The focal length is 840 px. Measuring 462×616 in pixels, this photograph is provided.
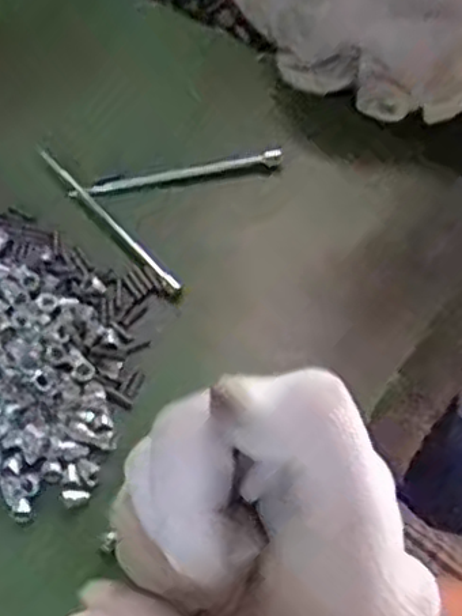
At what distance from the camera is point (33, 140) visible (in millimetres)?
370

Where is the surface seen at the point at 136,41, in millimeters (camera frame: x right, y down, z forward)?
(-43, -116, 394)

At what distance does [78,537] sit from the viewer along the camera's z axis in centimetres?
29.4

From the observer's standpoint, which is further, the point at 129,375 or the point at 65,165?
the point at 65,165

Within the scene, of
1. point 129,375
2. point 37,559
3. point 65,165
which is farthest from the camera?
point 65,165

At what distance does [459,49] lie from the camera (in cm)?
35.4

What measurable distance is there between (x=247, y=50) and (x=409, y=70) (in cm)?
7.9

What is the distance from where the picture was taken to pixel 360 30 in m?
0.36

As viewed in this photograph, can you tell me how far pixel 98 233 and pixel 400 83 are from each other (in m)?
0.14

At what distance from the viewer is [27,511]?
294 mm

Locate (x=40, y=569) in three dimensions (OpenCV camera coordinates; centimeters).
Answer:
(-6.9, 9.4, 29.0)

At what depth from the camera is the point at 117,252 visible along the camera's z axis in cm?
34.9

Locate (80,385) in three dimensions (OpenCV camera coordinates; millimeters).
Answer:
(-57, 30, 315)

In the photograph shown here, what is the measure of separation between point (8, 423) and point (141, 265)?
0.278ft

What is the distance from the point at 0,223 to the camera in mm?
351

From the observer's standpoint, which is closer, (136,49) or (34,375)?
(34,375)

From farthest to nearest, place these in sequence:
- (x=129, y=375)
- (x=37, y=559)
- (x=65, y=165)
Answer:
(x=65, y=165) → (x=129, y=375) → (x=37, y=559)

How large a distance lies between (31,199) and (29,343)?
2.80 inches

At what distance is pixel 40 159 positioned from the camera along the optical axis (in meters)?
0.37

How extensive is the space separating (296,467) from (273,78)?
0.22 m

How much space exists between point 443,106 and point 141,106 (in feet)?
0.42

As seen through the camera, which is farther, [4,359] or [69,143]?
[69,143]

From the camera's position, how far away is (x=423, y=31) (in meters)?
0.35
